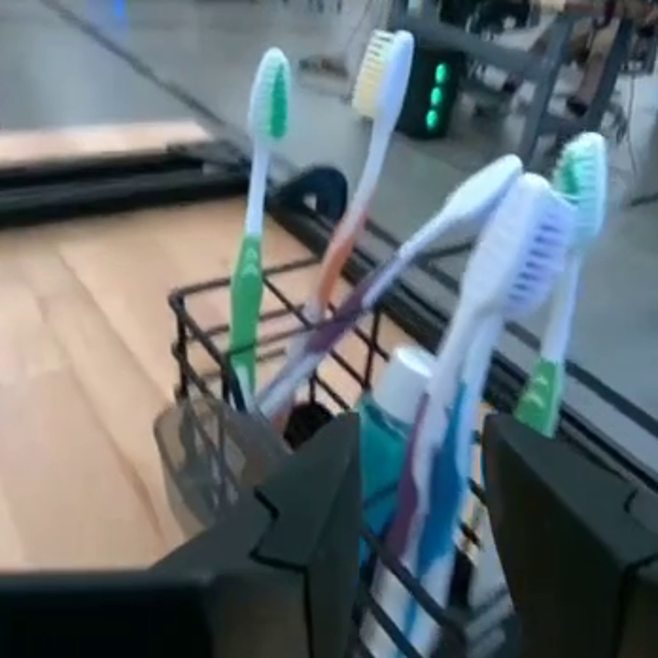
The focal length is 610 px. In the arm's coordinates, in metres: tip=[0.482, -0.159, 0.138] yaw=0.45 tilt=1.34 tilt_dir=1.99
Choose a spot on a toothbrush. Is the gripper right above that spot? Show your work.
Toothbrush: pixel (271, 82)
Where the gripper would land: below the picture
Offset right in the picture: about -0.050 m
Offset up in the picture: about 0.143 m
Picture right, in the arm's axes = (cos(yaw), sin(yaw)) = (cos(0.45), sin(0.45)) = (0.900, 0.435)
Picture up, in the arm's axes = (-sin(yaw), cos(yaw)) = (-0.435, 0.900)
Move = offset right * picture right + offset up * picture up = -0.050 * (0.900, 0.435) + 0.143 * (-0.435, 0.900) = (-0.107, 0.107) m
Target = tip + move = (0.482, -0.159) + (-0.107, 0.107) = (0.375, -0.052) m
Distance to move = sqrt((-0.107)^2 + 0.107^2) = 0.151 m
Lined up (within 0.02 m)? 0.151 >= 0.02, so no
